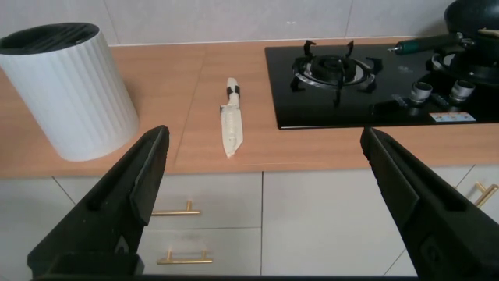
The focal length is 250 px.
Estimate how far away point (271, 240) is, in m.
0.689
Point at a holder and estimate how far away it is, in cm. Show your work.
Pixel: (70, 90)
Edge pixels: (41, 26), (97, 158)
Size in pixels = √((97 − 41)² + (158 − 26)²) = 143 px
Actual size ≈ 24.2 cm
Depth = focal length × actual size / size in pixels = 250 × 24.2 / 143 = 42.3 cm
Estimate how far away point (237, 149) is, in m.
0.476
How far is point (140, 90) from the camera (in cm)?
63.7
